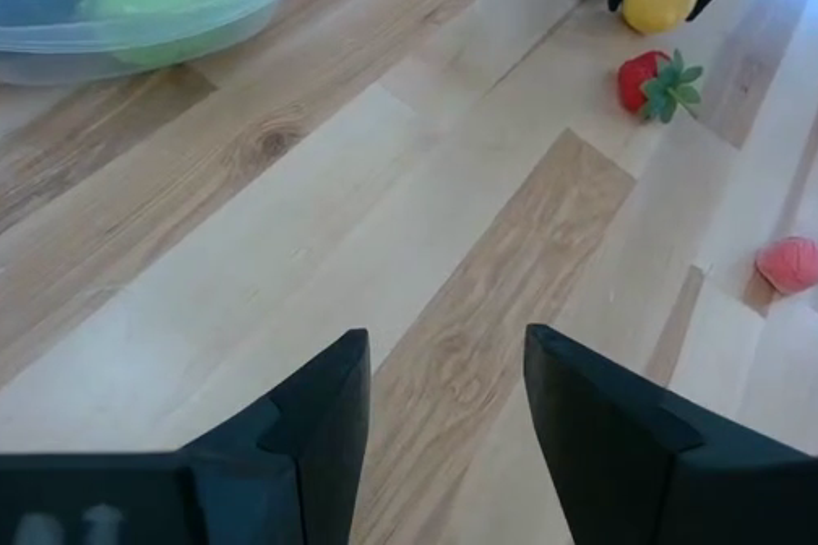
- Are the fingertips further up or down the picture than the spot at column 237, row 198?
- down
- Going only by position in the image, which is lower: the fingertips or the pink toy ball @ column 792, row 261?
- the fingertips
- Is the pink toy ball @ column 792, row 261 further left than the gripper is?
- no
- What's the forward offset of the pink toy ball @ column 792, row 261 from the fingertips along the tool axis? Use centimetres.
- 14.2 cm
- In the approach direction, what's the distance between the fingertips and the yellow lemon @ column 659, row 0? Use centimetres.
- 24.0 cm
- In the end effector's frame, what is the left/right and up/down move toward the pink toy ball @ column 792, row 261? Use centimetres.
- right: 18.2 cm, then down: 3.3 cm
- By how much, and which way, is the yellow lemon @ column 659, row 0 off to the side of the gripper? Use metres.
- right: 0.142 m
